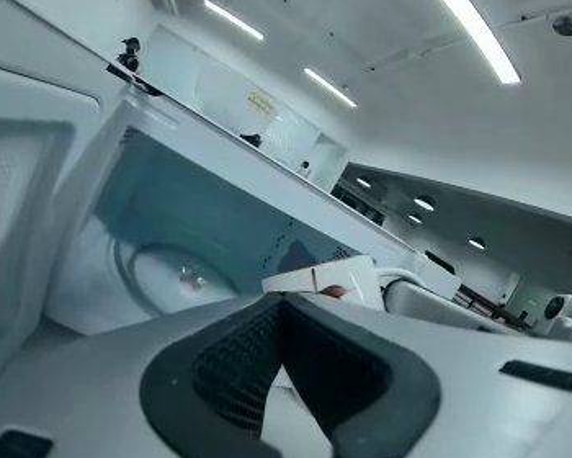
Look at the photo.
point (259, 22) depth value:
164 inches
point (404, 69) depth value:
135 inches
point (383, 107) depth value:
187 inches
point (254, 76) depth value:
179 inches
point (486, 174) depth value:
105 inches
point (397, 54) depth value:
125 inches
